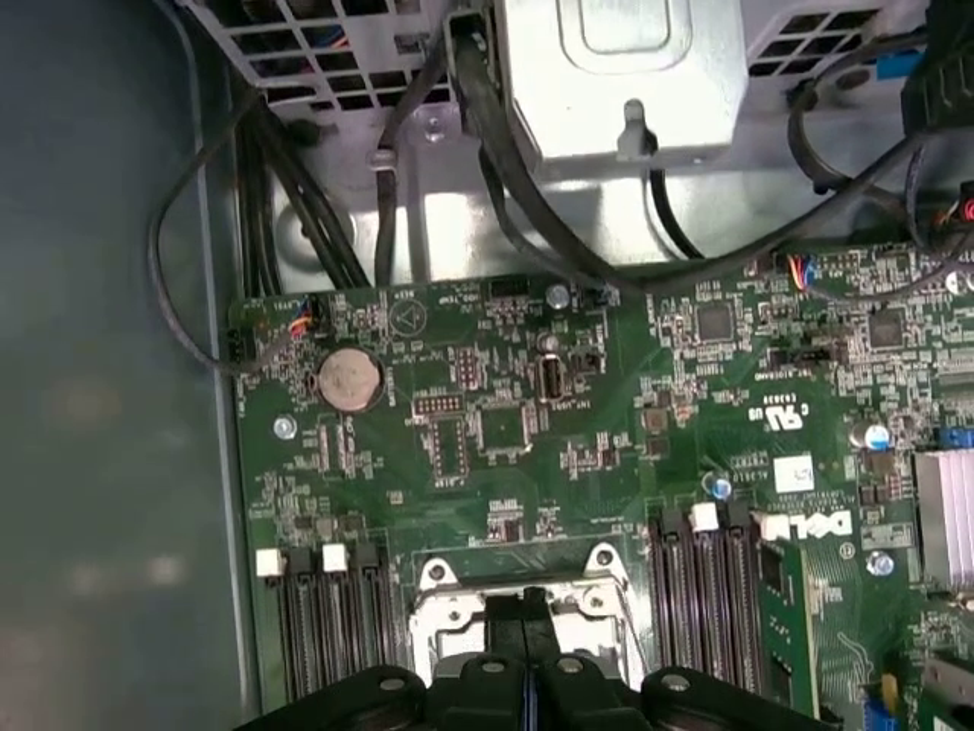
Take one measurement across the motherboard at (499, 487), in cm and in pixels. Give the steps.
Real span: about 23.4 cm
Edge pixels: (244, 487), (962, 487)
Span in pixels = 962 - 244 = 718 px
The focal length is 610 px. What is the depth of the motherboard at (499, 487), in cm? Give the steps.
Depth = focal length * real span / span in pixels = 610 * 23.4 / 718 = 19.9 cm
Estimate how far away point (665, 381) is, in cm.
20.3
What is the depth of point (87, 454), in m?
0.130
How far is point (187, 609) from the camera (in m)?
0.166
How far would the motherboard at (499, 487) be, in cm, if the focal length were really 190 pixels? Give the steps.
Depth = focal length * real span / span in pixels = 190 * 23.4 / 718 = 6.2 cm
